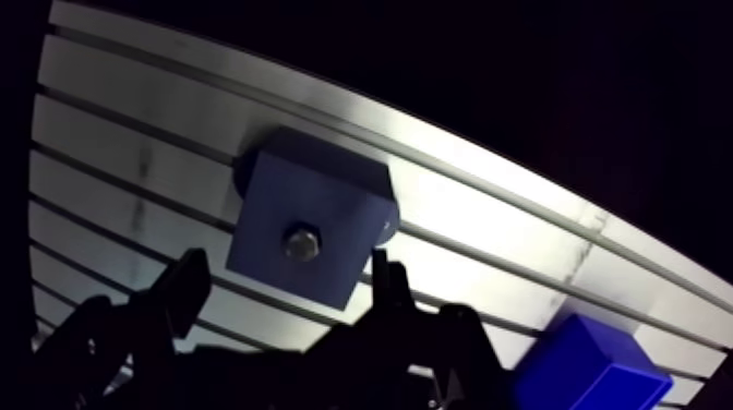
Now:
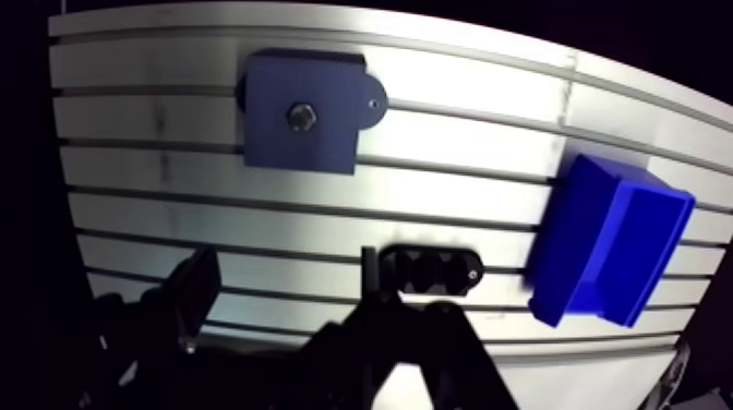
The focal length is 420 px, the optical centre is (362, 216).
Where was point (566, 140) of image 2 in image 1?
[566, 298]
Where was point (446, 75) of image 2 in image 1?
[469, 211]
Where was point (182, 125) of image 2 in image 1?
[167, 179]
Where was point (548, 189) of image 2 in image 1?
[531, 339]
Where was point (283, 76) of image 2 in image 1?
[294, 187]
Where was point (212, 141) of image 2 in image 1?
[195, 206]
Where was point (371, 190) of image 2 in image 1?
[352, 304]
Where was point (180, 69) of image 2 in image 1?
[180, 116]
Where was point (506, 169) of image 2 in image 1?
[497, 316]
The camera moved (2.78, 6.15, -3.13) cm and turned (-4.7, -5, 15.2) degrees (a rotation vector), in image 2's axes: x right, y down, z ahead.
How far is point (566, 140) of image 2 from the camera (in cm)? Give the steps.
Match in image 1: (566, 298)
Lens distortion: too large to triangulate
Estimated depth ≈ 33.8 cm
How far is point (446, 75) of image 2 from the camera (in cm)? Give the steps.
Match in image 1: (469, 211)
Lens distortion: too large to triangulate
Estimated depth ≈ 31.3 cm
